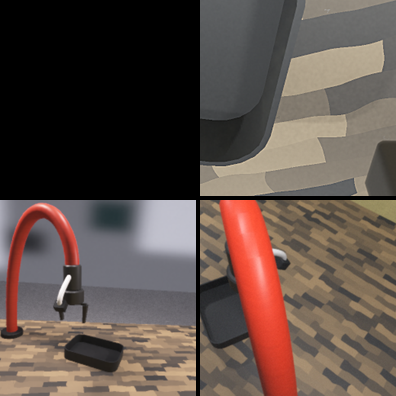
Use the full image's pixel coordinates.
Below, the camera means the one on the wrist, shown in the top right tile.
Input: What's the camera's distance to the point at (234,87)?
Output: 27.7 cm.
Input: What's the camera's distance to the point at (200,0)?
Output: 23.7 cm.
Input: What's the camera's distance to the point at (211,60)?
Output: 26.2 cm.
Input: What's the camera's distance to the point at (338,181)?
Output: 34.6 cm.
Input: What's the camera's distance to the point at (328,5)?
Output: 24.9 cm.
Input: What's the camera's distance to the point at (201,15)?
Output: 24.3 cm.
